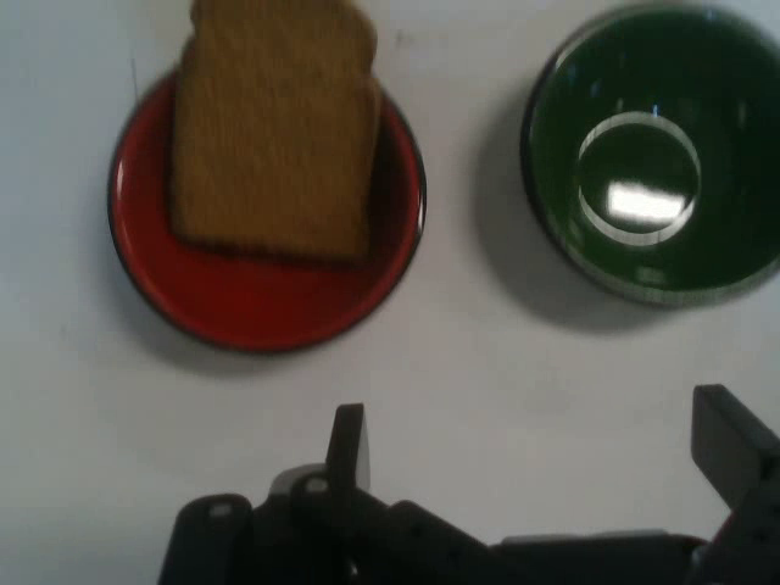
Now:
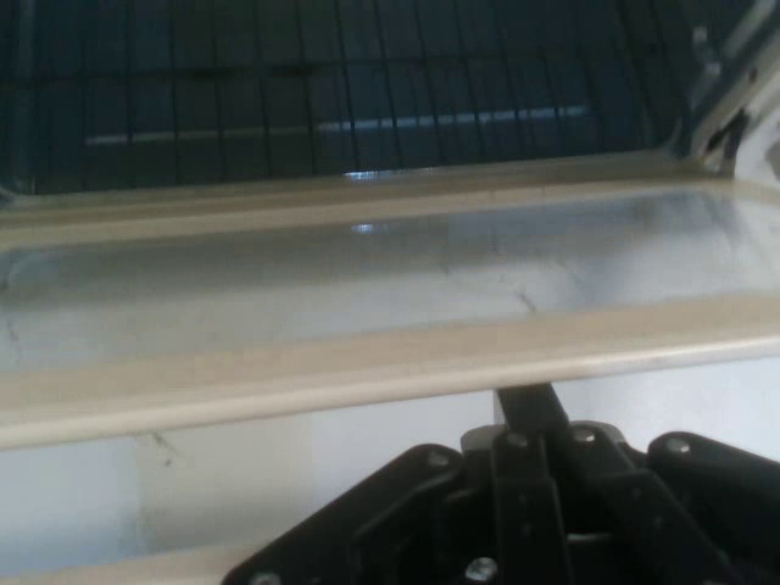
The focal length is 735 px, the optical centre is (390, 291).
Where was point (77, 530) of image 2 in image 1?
out of view
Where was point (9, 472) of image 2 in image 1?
out of view
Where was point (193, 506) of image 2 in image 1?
out of view
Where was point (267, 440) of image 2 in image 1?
out of view
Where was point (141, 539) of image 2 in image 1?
out of view
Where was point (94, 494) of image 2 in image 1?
out of view
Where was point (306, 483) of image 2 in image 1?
out of view
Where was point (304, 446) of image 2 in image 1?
out of view
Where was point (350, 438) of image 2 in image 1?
out of view
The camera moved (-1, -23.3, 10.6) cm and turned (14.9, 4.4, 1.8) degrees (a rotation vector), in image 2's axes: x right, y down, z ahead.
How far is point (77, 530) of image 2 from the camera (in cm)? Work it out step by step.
In image 1: out of view, so can't triangulate
Estimated depth ≈ 35.8 cm
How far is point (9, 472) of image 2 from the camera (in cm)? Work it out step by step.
In image 1: out of view, so can't triangulate
Estimated depth ≈ 36.3 cm
